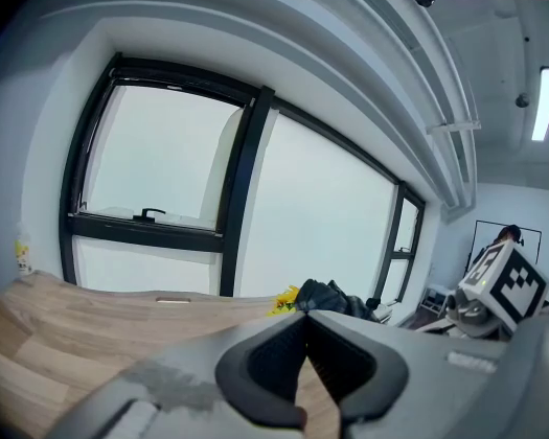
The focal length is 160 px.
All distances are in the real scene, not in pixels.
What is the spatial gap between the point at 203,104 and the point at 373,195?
59.79 inches

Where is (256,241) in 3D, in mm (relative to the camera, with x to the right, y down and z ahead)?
(-107, 133, 931)

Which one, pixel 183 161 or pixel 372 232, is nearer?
pixel 183 161

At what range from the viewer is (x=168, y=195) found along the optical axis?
0.75m

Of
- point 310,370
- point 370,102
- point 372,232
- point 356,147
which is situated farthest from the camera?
point 372,232

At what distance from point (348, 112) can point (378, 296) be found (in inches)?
72.75

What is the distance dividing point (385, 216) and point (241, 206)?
4.913 feet

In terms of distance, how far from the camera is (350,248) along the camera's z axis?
1252 millimetres

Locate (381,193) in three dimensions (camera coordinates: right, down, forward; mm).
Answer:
(1074, -277, 1374)

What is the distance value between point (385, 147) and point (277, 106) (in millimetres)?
852

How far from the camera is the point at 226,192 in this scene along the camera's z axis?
0.78 m

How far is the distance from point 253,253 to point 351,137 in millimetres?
1090

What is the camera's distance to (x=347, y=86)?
689mm

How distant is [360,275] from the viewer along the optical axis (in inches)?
53.33

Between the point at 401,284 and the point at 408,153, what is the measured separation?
77.35 inches

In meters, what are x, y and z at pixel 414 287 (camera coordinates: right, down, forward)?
(2.077, 1.029, 1.681)

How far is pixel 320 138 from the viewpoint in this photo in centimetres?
103.5

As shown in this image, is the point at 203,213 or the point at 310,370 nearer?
the point at 310,370

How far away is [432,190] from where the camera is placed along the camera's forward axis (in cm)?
132.0

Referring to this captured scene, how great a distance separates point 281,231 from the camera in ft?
3.24

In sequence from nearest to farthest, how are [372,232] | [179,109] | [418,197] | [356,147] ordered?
[179,109] → [356,147] → [372,232] → [418,197]

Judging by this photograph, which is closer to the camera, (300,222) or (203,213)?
(203,213)

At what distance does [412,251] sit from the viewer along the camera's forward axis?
1.76 meters
